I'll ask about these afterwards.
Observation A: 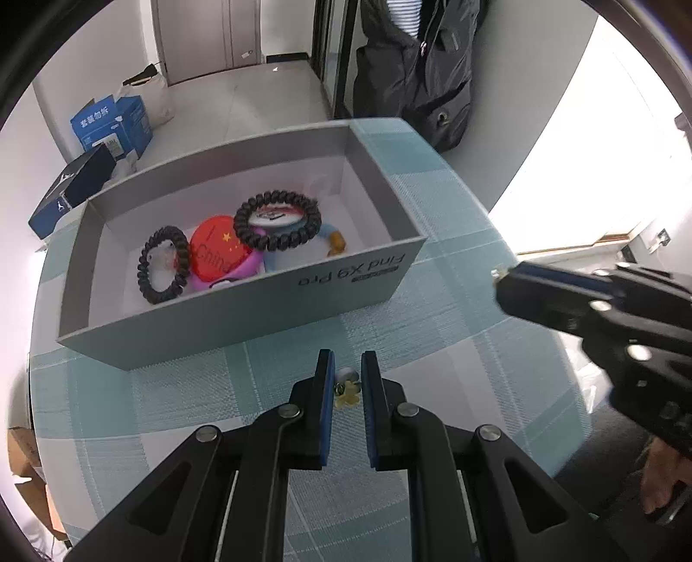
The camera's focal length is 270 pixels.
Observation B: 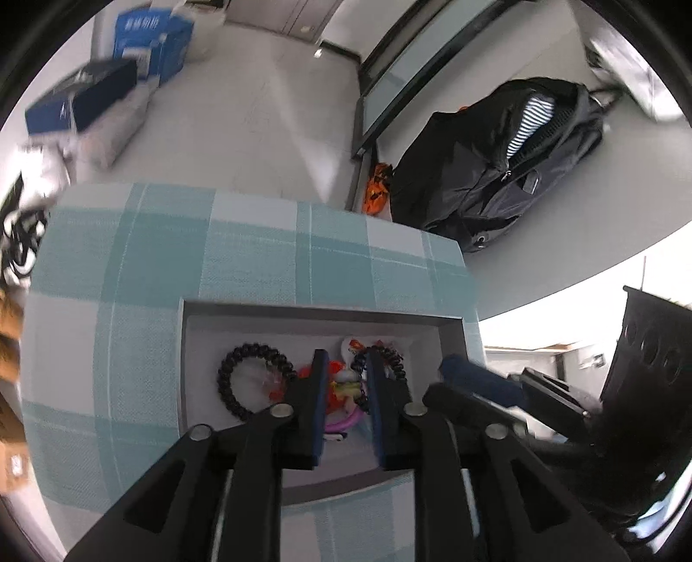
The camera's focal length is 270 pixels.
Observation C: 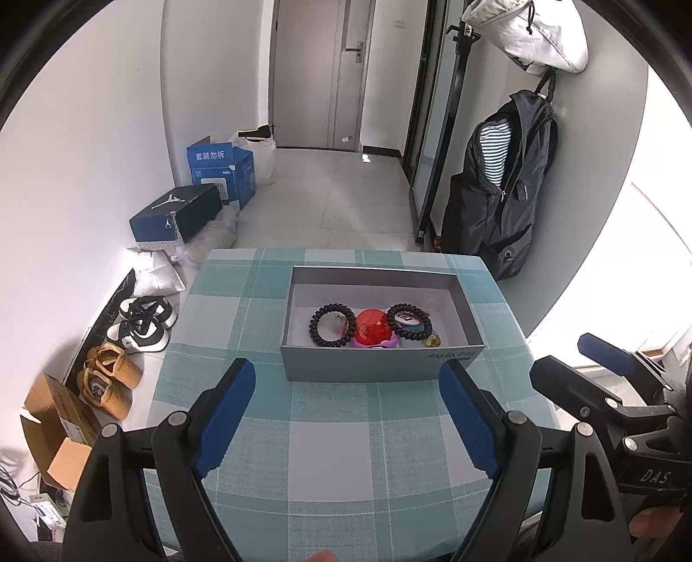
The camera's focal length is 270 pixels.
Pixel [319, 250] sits thirty-eight centimetres from the camera.
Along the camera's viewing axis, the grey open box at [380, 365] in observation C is twenty-two centimetres out.
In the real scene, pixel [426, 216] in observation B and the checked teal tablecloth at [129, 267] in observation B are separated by forty-two centimetres, point to point.
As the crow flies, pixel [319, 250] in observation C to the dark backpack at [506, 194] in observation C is thirty-seven centimetres.
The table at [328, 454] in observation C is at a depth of twenty centimetres.
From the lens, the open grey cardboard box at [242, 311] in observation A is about eleven centimetres away.
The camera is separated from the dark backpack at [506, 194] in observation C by forty-two centimetres.
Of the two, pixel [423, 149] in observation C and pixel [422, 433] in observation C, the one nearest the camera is pixel [422, 433] in observation C.
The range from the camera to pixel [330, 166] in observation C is one hundred eighty-three centimetres.
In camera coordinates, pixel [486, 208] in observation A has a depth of forty centimetres.
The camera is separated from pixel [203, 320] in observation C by twenty-eight centimetres.
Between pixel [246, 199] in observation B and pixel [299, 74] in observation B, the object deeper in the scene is pixel [299, 74] in observation B.
